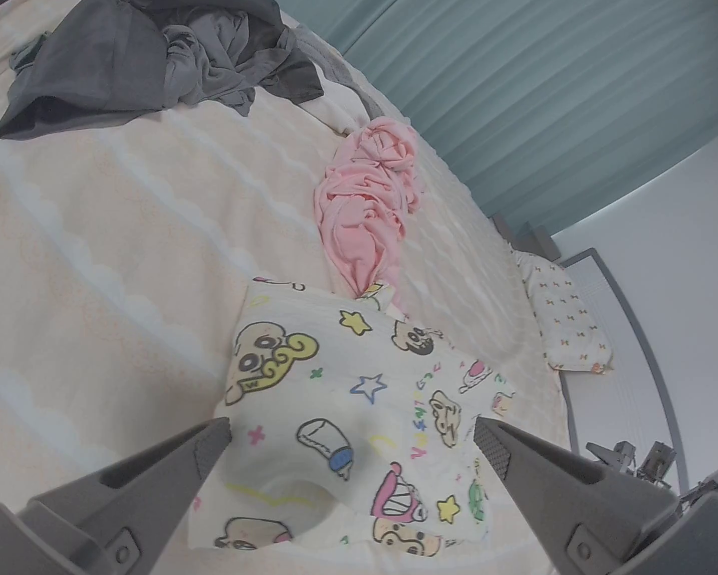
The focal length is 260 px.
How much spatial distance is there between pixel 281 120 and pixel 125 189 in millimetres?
250

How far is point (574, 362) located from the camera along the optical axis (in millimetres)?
853

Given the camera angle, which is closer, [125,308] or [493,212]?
[125,308]

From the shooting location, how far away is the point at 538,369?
0.704m

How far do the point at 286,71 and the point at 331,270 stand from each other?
1.093 ft

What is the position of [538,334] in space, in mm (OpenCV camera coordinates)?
(725, 184, 913)

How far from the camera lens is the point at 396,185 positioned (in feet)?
1.140

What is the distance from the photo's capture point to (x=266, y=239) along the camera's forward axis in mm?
206

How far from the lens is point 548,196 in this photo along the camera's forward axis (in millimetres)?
1410

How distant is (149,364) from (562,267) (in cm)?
183.1

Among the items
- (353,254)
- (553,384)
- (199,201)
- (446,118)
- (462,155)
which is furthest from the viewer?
(462,155)

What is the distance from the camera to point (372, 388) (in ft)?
0.501

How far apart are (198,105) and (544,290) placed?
135.8cm

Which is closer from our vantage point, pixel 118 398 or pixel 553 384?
pixel 118 398

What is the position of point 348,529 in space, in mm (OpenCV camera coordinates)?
(-6, 164, 135)

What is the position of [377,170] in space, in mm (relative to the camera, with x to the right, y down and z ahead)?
(23, -145, 306)

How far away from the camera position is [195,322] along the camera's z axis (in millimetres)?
138

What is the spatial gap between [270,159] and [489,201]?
1.588 meters

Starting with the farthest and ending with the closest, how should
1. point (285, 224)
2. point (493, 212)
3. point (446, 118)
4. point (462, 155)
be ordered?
point (493, 212) → point (462, 155) → point (446, 118) → point (285, 224)

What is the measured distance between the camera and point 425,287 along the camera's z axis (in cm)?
36.3

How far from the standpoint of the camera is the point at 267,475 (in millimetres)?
87

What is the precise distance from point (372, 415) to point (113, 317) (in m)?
0.157

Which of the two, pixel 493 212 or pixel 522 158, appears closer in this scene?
pixel 522 158
